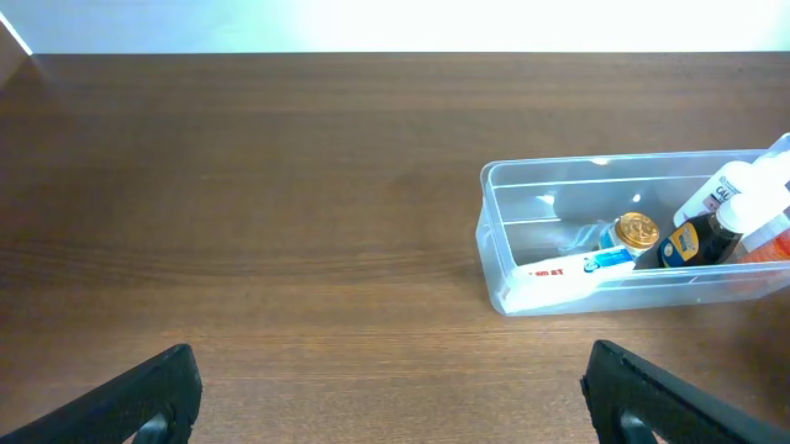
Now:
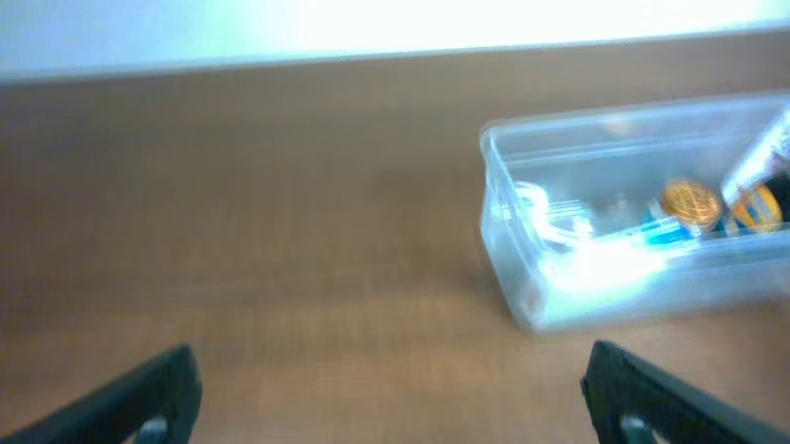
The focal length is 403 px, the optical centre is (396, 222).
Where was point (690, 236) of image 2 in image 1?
[631, 256]
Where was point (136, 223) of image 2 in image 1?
[203, 201]
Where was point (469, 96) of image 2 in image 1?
[483, 103]
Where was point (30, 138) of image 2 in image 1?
[107, 114]
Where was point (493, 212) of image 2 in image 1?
[484, 223]
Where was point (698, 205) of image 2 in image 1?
[642, 233]
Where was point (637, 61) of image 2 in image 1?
[640, 76]
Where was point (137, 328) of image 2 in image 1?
[212, 288]
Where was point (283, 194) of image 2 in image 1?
[320, 185]
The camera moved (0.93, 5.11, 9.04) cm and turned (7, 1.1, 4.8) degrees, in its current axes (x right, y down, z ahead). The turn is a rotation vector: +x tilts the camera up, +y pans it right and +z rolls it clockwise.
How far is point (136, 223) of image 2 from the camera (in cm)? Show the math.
In image 1: (203, 201)
Lens distortion: small
Without the rotation = (203, 201) rotated by (-7, -1.1, -4.8) degrees = (194, 267)
Disparity in x = 194 − 136 = 58 px
Pixels from centre = 194 − 396 = -202 px
Depth = (focal length × move right − pixels from centre × move ahead) / disparity = (403 × 0.93 − (-202) × 9.04) / 58 = (374.79 − (-1826.08)) / 58 = 2200.87 / 58 = 37.9 cm
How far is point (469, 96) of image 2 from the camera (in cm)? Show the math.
In image 1: (483, 103)
Lens distortion: small
Without the rotation = (483, 103) rotated by (-7, -1.1, -4.8) degrees = (465, 149)
Disparity in y = 149 − 96 = 53 px
Pixels from centre = 149 − 222 = -73 px
Depth = (focal length × move down − pixels from centre × move ahead) / disparity = (403 × 5.11 − (-73) × 9.04) / 53 = (2059.33 − (-659.92)) / 53 = 2719.25 / 53 = 51.3 cm
